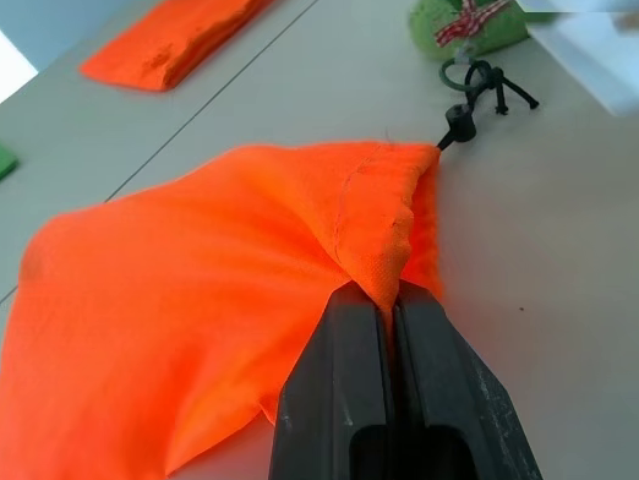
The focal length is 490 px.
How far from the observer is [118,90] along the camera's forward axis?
43.2cm

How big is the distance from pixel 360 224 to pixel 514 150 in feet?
0.357

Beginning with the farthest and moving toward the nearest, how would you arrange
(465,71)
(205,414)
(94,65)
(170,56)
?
1. (94,65)
2. (170,56)
3. (465,71)
4. (205,414)

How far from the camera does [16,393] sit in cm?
18.4

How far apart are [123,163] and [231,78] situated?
0.314 ft

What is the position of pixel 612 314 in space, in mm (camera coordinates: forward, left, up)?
(130, -81, -21)

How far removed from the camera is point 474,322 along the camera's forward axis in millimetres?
143

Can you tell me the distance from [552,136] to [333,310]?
146mm

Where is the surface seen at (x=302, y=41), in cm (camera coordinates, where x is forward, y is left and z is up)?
(34.3, 1.2, 14.0)

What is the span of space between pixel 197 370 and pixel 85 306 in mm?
67

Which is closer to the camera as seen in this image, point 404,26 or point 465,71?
point 465,71

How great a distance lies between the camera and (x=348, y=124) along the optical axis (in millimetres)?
248

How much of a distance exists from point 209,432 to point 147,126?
0.266 metres

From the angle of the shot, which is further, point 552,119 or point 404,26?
point 404,26

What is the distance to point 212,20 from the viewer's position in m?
0.413

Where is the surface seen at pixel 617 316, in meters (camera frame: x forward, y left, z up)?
(0.129, -0.082, -0.021)

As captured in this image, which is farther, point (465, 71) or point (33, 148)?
point (33, 148)

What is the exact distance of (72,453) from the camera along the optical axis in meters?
0.159

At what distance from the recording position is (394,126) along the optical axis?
0.231m

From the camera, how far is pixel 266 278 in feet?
0.474

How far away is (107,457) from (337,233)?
0.113m

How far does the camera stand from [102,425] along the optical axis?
15.9 centimetres

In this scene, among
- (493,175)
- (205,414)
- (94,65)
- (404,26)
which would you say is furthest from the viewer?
(94,65)
